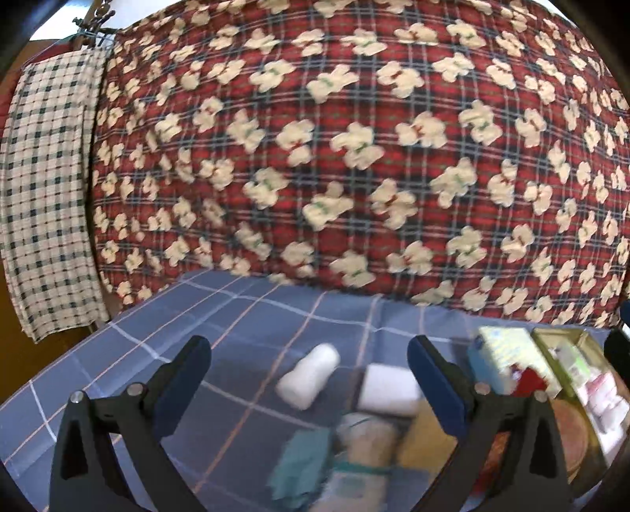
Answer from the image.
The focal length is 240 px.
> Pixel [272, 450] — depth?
It's 15.9 cm away.
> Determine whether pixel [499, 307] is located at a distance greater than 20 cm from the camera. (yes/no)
Yes
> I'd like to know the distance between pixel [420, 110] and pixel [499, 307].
About 38.1 cm.
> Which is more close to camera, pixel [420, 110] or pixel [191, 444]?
Closer: pixel [191, 444]
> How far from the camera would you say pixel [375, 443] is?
Pixel [375, 443] sits about 13.1 cm away.
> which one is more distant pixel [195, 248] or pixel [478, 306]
Pixel [195, 248], by depth.
